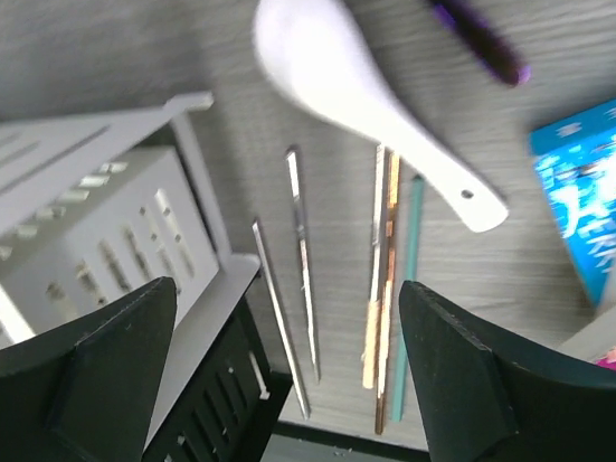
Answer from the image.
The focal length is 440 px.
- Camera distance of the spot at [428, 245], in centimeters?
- It's 22.1 cm away.
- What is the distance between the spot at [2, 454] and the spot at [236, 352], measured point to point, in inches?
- Around 8.1 in, point to point.
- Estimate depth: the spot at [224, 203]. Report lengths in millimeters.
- Roughly 249 mm from the viewpoint.
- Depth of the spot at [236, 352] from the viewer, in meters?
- Maybe 0.264 m.
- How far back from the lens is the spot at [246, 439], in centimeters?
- It's roughly 27.9 cm from the lens.
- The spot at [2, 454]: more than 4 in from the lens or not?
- no
